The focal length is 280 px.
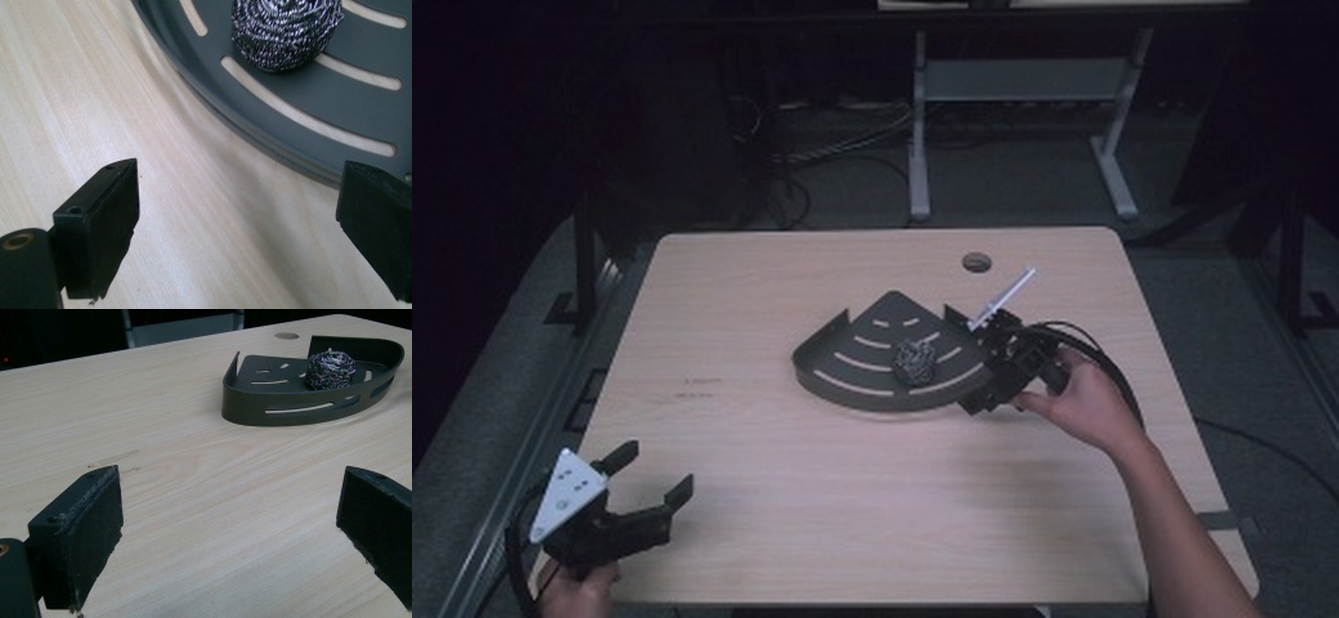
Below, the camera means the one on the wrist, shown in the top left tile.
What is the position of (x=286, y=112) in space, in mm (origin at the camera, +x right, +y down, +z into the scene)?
(50, -26, 172)

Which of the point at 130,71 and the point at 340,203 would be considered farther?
the point at 130,71

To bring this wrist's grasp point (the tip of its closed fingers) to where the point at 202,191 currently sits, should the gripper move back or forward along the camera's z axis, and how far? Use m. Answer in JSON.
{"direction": "forward", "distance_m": 0.060}

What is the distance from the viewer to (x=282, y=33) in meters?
0.142

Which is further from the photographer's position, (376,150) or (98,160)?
(98,160)

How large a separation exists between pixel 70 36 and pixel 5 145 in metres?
0.091

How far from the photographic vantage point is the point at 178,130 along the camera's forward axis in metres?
0.180

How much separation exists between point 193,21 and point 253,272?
0.543 ft

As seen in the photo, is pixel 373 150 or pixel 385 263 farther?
pixel 373 150

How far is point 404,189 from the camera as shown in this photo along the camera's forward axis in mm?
74

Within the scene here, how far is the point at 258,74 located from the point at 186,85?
0.047 m

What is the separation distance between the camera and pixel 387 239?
7.2 cm

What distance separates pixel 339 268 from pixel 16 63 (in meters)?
0.257

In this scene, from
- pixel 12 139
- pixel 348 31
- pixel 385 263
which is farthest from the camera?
pixel 12 139

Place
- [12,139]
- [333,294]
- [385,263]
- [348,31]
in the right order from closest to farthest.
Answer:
[385,263] < [333,294] < [348,31] < [12,139]

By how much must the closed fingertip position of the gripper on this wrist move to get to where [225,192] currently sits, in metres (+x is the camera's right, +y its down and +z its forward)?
(0.001, 0.017, 0.058)

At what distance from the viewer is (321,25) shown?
139mm

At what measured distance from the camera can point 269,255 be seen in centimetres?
16.0

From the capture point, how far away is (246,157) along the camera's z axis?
17.1 centimetres

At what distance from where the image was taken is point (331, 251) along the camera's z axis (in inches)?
6.12

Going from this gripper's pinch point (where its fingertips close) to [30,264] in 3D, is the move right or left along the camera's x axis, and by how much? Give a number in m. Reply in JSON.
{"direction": "left", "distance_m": 0.045}

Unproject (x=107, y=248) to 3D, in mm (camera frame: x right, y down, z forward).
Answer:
(-26, 25, 73)

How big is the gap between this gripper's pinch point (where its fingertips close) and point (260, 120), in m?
0.069

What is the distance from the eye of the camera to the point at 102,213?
0.071 meters

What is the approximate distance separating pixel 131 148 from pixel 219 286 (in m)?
0.100

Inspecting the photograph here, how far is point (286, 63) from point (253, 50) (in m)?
0.020

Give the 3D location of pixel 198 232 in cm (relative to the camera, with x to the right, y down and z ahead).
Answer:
(-0.4, 4.7, 16.9)
